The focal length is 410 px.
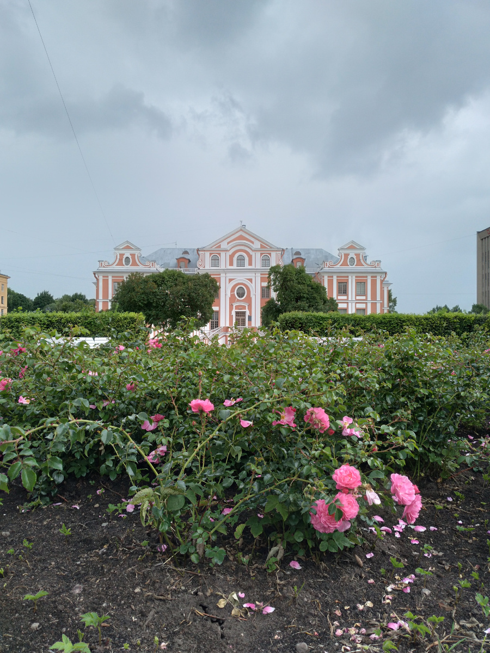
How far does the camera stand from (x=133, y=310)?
26.7m

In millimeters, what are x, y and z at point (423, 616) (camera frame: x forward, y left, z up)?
(1622, -705, -1145)

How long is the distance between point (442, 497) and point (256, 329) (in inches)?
64.9

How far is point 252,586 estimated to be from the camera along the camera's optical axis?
1.75 metres

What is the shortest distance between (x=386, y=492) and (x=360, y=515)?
38 cm

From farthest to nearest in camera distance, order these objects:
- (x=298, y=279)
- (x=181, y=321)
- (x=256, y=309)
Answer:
(x=256, y=309) → (x=298, y=279) → (x=181, y=321)

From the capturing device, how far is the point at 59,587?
1720mm

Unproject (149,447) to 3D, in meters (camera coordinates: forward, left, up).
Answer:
(2.16, 0.50, -0.63)

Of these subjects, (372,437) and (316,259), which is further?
(316,259)

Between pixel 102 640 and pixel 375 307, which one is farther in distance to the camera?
pixel 375 307

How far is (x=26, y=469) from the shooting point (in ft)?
4.71

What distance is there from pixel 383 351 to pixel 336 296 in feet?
134

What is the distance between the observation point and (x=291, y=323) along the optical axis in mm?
17969

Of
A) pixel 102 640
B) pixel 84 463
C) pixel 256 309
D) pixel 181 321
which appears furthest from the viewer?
pixel 256 309

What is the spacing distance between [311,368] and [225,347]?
72 centimetres

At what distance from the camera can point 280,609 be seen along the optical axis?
1639 mm

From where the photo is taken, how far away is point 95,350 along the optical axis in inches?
129

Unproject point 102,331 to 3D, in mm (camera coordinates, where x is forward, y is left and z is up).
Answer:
(4223, 1466, -47)

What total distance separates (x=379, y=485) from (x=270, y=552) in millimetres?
927

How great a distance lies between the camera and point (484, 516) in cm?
245

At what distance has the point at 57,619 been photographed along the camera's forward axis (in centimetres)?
155

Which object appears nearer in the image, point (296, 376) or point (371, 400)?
point (296, 376)

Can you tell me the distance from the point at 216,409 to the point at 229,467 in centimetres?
33
